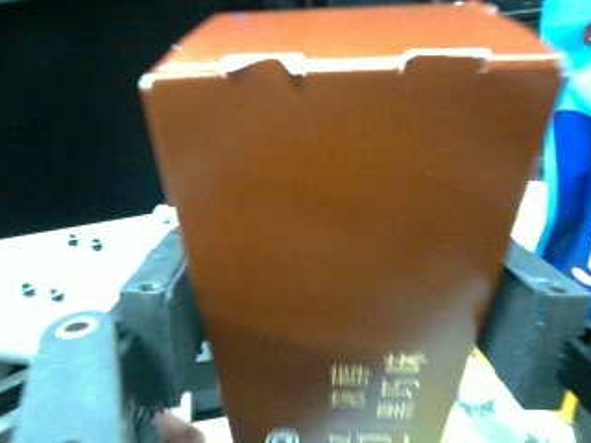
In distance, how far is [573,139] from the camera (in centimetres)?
17.4

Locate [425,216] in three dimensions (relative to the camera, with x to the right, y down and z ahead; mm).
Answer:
(20, -1, 62)

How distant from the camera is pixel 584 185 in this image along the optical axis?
0.582 feet

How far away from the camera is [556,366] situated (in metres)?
0.07

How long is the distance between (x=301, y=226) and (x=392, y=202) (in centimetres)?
1.4

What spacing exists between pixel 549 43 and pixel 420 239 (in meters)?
0.15

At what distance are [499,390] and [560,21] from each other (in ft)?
0.55

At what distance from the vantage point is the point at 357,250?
0.217 ft

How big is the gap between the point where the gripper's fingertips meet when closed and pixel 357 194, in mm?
54

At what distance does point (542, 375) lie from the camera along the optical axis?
0.07m

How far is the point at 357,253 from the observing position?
0.07 metres

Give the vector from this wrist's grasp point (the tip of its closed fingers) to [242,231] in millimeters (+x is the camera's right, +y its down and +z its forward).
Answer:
(-17, -7, -48)

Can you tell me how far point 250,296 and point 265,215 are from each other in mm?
18

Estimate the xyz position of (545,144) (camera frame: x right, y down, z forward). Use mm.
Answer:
(113, -35, 181)

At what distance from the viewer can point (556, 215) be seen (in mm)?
189

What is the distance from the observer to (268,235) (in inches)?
2.54

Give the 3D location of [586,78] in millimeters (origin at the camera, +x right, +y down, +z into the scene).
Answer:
(121, -59, 165)

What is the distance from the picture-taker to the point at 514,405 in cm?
18.8
